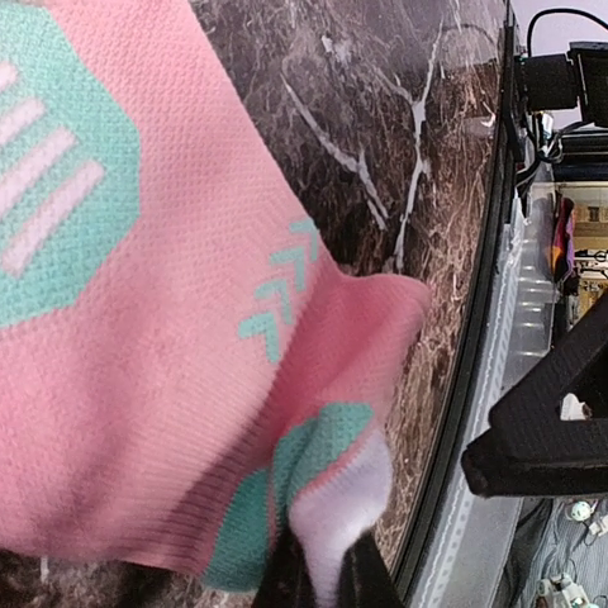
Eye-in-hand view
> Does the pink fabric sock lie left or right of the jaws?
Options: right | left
left
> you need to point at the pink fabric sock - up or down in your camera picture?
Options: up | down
up
